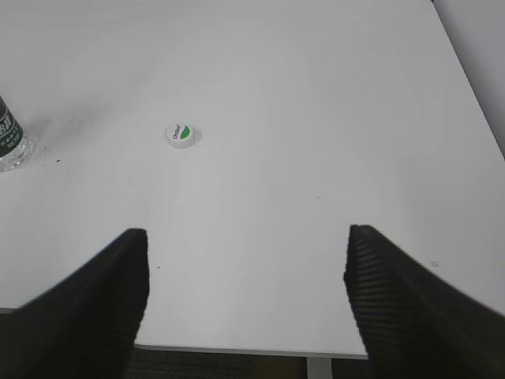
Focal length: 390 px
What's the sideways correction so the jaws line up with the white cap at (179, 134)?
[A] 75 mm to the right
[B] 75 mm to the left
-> [B]
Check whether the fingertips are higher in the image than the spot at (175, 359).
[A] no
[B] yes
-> [B]
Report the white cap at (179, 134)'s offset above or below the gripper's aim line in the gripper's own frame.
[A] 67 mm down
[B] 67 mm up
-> [A]
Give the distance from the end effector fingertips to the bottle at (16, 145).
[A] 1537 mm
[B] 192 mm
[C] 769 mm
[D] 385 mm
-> [D]
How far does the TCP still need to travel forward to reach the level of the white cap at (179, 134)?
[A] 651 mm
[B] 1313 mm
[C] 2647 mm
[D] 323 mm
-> [D]
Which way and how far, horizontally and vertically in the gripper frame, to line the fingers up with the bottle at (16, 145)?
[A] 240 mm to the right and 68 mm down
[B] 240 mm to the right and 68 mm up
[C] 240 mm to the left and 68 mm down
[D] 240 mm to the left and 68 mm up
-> [C]
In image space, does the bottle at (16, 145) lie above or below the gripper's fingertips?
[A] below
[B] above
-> [B]
